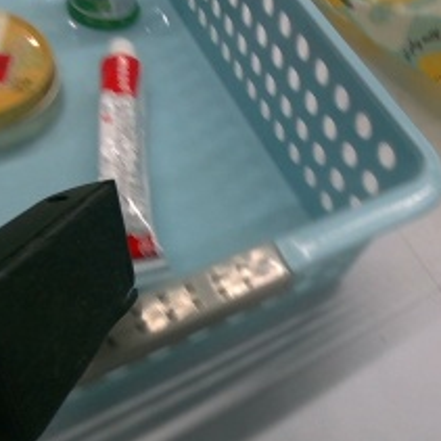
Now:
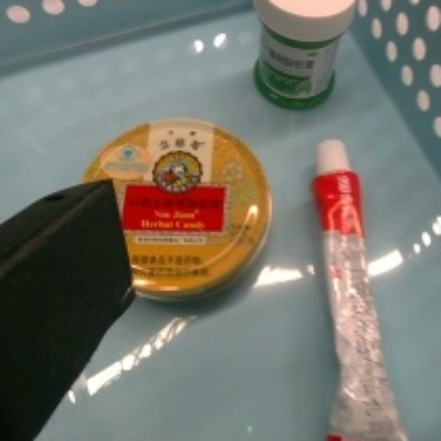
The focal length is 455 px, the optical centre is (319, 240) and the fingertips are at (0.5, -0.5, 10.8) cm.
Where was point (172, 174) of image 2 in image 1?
out of view
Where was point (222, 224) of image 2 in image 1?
[6, 78]
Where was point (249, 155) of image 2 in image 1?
[40, 37]
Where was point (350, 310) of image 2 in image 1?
[115, 141]
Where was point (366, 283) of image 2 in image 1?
[133, 127]
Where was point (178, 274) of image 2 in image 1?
out of view
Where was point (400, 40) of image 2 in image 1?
out of view
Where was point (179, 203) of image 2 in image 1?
out of view
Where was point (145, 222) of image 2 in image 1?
out of view
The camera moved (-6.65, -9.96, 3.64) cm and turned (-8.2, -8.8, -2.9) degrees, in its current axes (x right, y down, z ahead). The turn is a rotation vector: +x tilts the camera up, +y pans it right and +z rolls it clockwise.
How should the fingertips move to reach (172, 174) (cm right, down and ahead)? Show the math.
In image 1: out of view, so can't triangulate
Estimated depth ≈ 17.1 cm
Right of the camera = (x - centre x) × depth / focal length = (172 - 319) × 17.1 / 455 = -5.5 cm
Down from the camera = (y - centre y) × depth / focal length = (174 - 240) × 17.1 / 455 = -2.5 cm
From the fingertips = (right, down, depth) - fingertips = (-5.5, -2.5, 17.1) - (0.5, -0.5, 10.8) = (-6.0, -2.0, 6.3) cm
Between the fingers? no
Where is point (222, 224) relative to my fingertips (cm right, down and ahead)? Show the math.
In image 1: (6, 78)
Lens distortion: small
With the camera's turn undone = (6, 78) rotated by (8.2, 8.8, 2.9) degrees = (94, 5)
Disparity in y = 5 - 224 = -219 px
Pixels from centre = 5 - 240 = -235 px
Depth = (focal length × move down - pixels from centre × move ahead) / disparity = (455 × (-9.96) - (-235) × 3.64) / (-219) = (-4531.8 - (-855.4)) / (-219) = -3676.4 / (-219) = 16.8 cm
Right of the camera = (x - centre x) × depth / focal length = (222 - 319) × 16.8 / 455 = -3.6 cm
Down from the camera = (y - centre y) × depth / focal length = (224 - 240) × 16.8 / 455 = -0.6 cm
From the fingertips = (right, down, depth) - fingertips = (-3.6, -0.6, 16.8) - (0.5, -0.5, 10.8) = (-4.1, -0.1, 6.0) cm
Between the fingers? no
